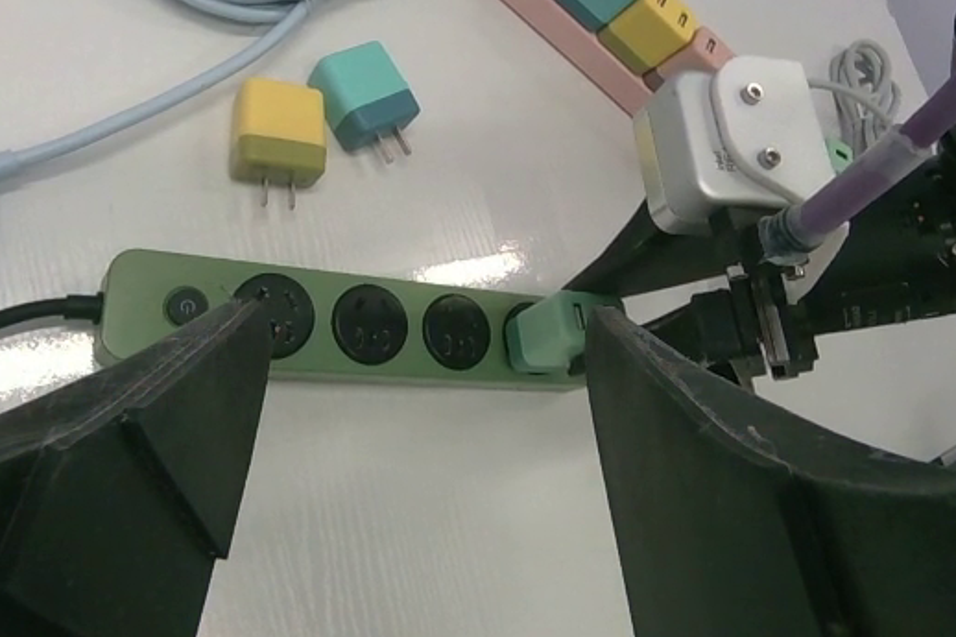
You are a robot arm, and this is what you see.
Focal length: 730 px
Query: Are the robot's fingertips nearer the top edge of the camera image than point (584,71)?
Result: No.
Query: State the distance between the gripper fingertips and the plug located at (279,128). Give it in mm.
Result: 211 millimetres.
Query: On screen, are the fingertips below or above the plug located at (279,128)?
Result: Below.
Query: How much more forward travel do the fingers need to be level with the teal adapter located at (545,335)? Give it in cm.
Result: 9.3 centimetres.
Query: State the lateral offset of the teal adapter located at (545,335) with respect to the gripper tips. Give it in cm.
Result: Right by 4.9 centimetres.
